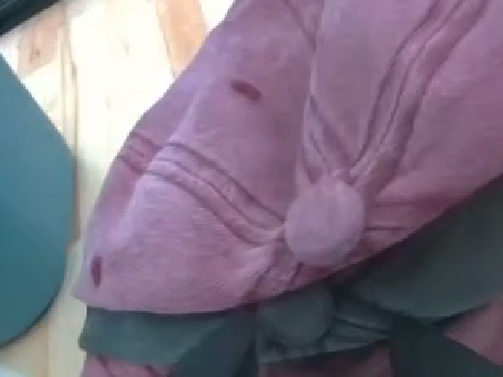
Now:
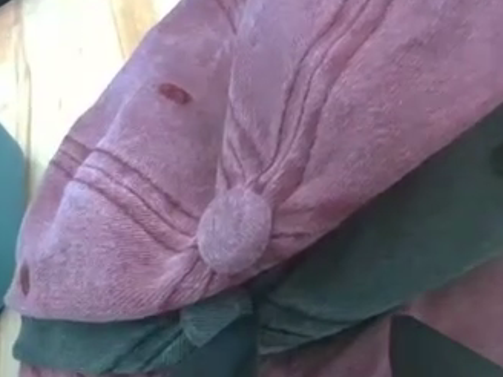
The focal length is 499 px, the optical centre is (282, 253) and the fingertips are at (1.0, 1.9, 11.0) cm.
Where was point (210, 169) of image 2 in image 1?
[286, 164]
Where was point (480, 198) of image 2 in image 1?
out of view
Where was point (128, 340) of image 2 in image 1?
[202, 333]
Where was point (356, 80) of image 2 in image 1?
[457, 73]
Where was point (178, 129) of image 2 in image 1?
[251, 125]
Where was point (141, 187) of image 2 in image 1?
[219, 181]
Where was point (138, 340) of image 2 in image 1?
[212, 333]
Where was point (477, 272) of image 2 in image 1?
out of view
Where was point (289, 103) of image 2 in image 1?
[382, 97]
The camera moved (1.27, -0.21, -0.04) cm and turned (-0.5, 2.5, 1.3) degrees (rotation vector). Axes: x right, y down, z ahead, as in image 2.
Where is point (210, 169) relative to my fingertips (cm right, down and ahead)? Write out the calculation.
Match in image 1: (286, 164)
Lens distortion: small
With the camera's turn undone = (286, 164) rotated by (0.5, -2.5, -1.3) degrees = (262, 160)
Disparity in x = 262 − 210 = 52 px
Pixels from centre = 262 − 282 = -20 px
Depth = (focal length × move right − pixels from centre × move ahead) / disparity = (499 × 1.27 − (-20) × (-0.04)) / 52 = (633.73 − 0.8) / 52 = 632.93 / 52 = 12.2 cm
Right of the camera = (x − centre x) × depth / focal length = (210 − 282) × 12.2 / 499 = -1.8 cm
Down from the camera = (y − centre y) × depth / focal length = (169 − 253) × 12.2 / 499 = -2.1 cm
From the fingertips = (right, down, depth) − fingertips = (-1.8, -2.1, 12.2) − (1.0, 1.9, 11.0) = (-2.8, -4.0, 1.2) cm
Would the fingertips close on that exact spot? no
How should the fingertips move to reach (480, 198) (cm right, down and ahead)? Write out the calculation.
Match in image 1: out of view, so can't triangulate
Depth ≈ 10.3 cm
Right of the camera = (x − centre x) × depth / focal length = (480 − 282) × 10.3 / 499 = 4.1 cm
Down from the camera = (y − centre y) × depth / focal length = (198 − 253) × 10.3 / 499 = -1.1 cm
From the fingertips = (right, down, depth) − fingertips = (4.1, -1.1, 10.3) − (1.0, 1.9, 11.0) = (3.1, -3.0, -0.7) cm
Would the fingertips close on that exact spot? no
